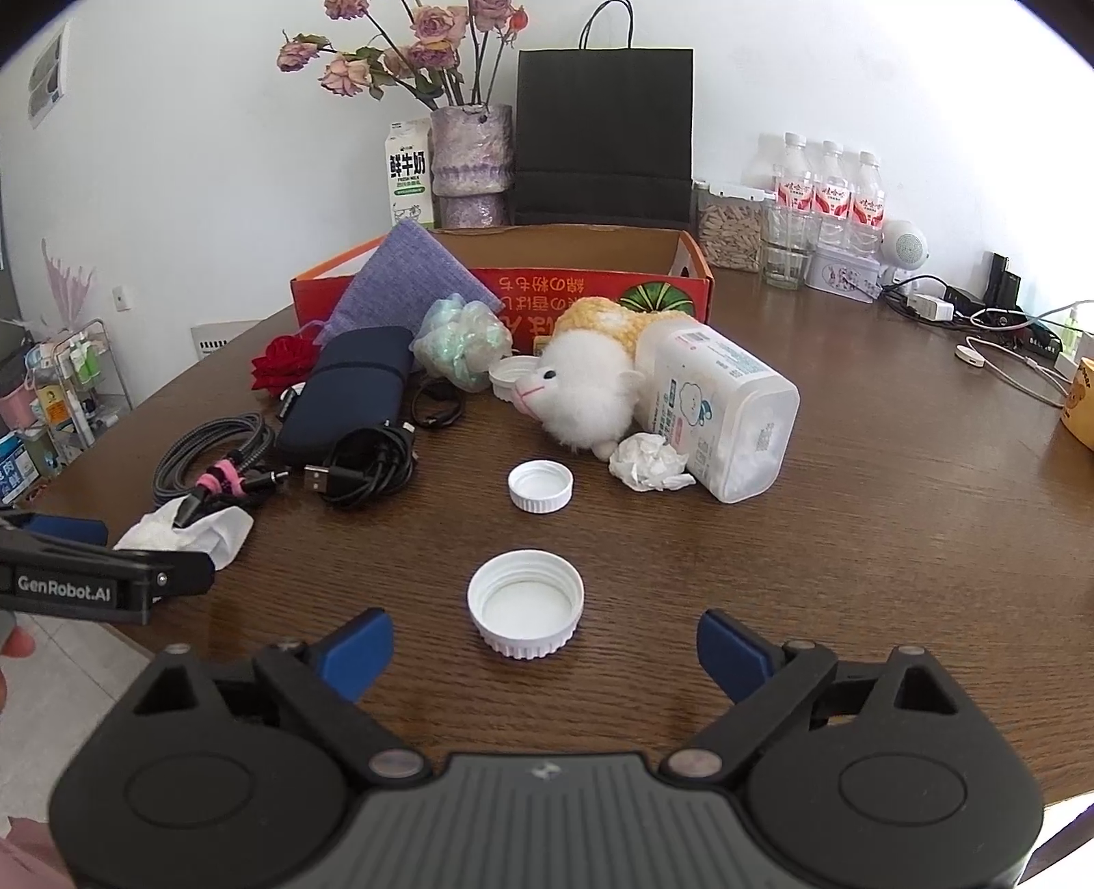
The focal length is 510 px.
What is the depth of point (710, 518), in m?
0.23
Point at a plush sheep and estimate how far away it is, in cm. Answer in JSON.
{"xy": [587, 390], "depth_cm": 24.8}
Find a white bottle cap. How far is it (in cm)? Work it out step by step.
Pixel: (524, 602)
Opposite edges: (467, 604), (584, 604)
Size in the image = 584 − 467 = 117 px
Real size ≈ 4.1 cm
Depth = focal length × real size ÷ size in the image = 510 × 4.1 ÷ 117 = 17.9 cm
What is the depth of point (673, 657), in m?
0.17
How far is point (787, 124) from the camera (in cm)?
56.4
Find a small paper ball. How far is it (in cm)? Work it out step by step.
Pixel: (647, 463)
Opposite edges: (609, 462), (686, 462)
Size in the image = 686 − 609 = 77 px
Real size ≈ 3.8 cm
Depth = focal length × real size ÷ size in the image = 510 × 3.8 ÷ 77 = 25.2 cm
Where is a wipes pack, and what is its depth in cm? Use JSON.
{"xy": [718, 409], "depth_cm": 21.3}
